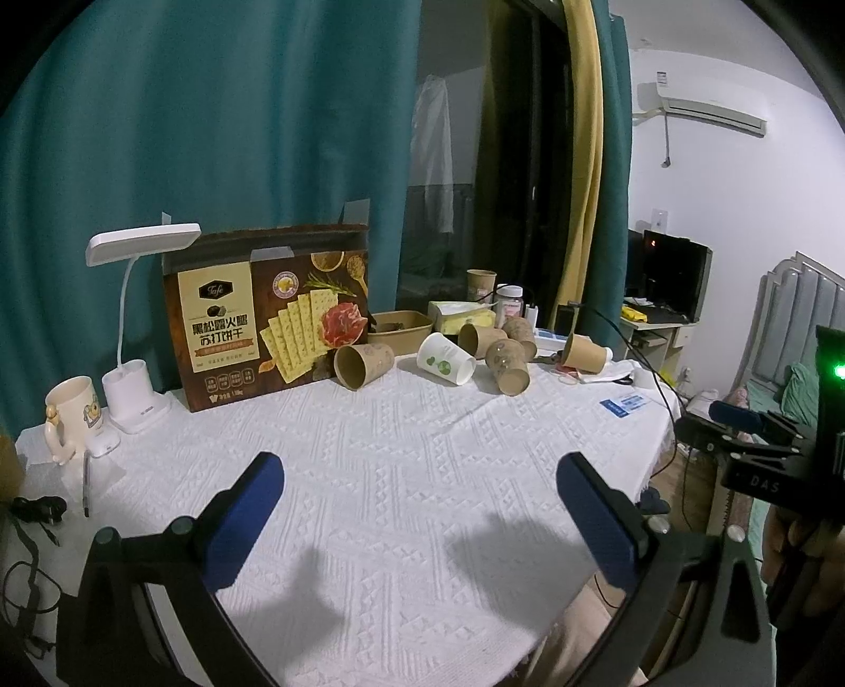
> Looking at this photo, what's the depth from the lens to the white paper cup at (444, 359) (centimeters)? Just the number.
54.0
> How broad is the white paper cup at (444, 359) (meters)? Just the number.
0.061
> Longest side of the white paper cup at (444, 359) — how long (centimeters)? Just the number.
10.1
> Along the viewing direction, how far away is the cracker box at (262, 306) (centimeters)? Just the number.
43.7
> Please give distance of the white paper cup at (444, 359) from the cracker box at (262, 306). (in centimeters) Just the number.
30.2
